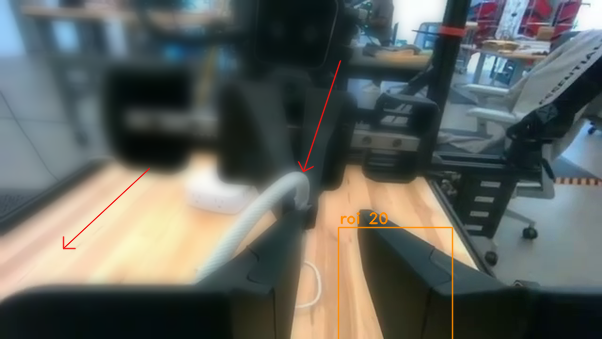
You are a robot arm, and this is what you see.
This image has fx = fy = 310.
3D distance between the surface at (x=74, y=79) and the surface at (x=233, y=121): 3.33 m
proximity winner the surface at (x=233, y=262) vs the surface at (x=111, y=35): the surface at (x=233, y=262)
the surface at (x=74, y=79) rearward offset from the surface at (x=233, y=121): 2.53 m
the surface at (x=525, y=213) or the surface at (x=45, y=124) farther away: the surface at (x=45, y=124)
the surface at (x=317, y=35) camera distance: 0.18 m
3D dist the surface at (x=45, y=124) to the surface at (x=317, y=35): 3.78 m
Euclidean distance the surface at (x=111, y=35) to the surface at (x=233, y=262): 3.44 m
